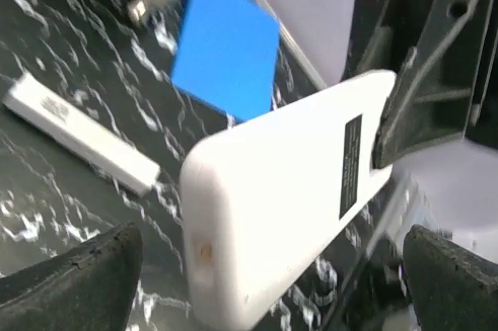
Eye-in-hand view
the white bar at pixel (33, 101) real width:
3.6 centimeters.
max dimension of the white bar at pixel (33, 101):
15.2 centimeters.
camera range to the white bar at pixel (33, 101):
39.4 centimeters.
